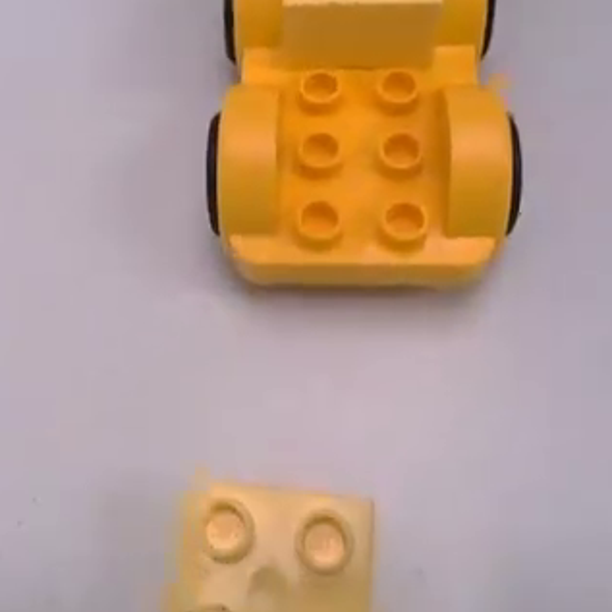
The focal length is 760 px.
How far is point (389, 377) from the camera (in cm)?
15.2
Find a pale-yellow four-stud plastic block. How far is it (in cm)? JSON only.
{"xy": [360, 27], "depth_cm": 15.2}
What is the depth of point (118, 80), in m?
0.192
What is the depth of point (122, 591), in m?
0.137
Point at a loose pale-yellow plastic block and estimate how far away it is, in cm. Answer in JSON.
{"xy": [273, 605], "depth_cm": 11.6}
